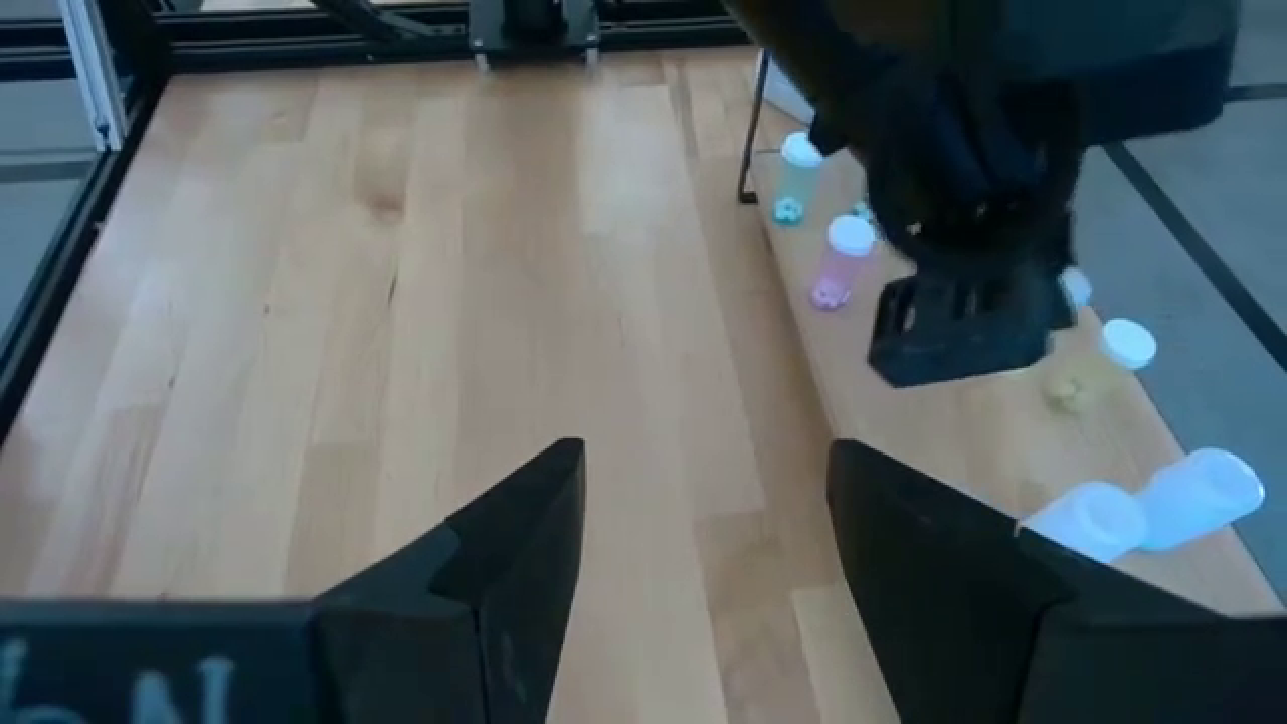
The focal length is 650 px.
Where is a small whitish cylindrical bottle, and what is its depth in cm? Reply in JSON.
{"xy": [1203, 491], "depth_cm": 29.6}
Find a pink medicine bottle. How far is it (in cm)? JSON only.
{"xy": [851, 232], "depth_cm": 37.7}
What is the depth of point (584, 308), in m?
0.477
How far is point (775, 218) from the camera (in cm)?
46.9
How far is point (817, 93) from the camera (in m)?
0.218
